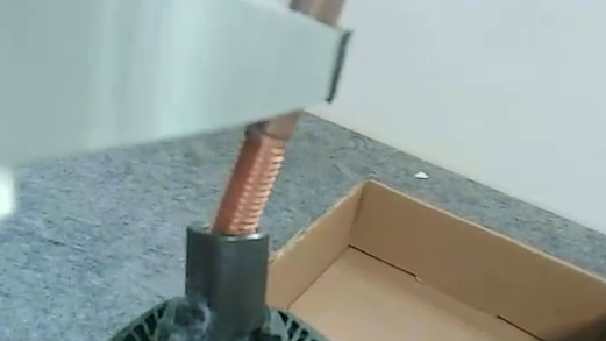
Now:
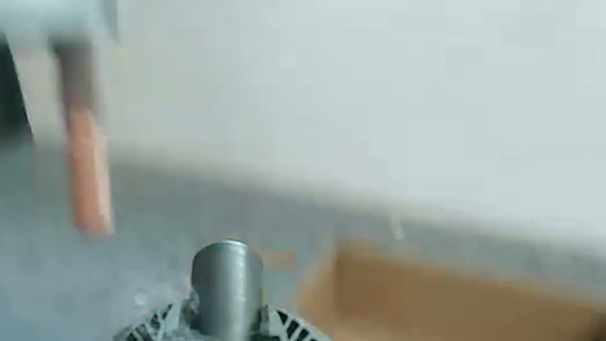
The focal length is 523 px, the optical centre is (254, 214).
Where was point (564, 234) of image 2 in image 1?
[587, 211]
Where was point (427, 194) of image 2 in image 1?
[457, 144]
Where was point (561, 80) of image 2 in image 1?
out of view
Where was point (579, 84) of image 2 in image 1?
out of view
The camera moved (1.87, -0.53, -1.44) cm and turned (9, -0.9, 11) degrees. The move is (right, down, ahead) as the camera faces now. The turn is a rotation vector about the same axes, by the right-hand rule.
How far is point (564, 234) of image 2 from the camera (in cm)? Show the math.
Match in image 1: (587, 211)
Lens distortion: small
With the camera's turn undone = (587, 211) rotated by (-9, 0.9, -11) degrees = (600, 228)
Disparity in x = 600 - 564 = 36 px
Pixels from centre = 600 - 254 = 346 px
Depth = (focal length * move right - pixels from centre * move ahead) / disparity = (523 * 1.87 - 346 * (-1.44)) / 36 = (978.01 - (-498.24)) / 36 = 1476.25 / 36 = 41.0 cm
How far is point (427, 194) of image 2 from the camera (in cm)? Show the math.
Match in image 1: (457, 144)
Lens distortion: small
With the camera's turn undone = (457, 144) rotated by (-9, 0.9, -11) degrees = (454, 188)
Disparity in x = 454 - 427 = 27 px
Pixels from centre = 454 - 254 = 200 px
Depth = (focal length * move right - pixels from centre * move ahead) / disparity = (523 * 1.87 - 200 * (-1.44)) / 27 = (978.01 - (-288)) / 27 = 1266.01 / 27 = 46.9 cm
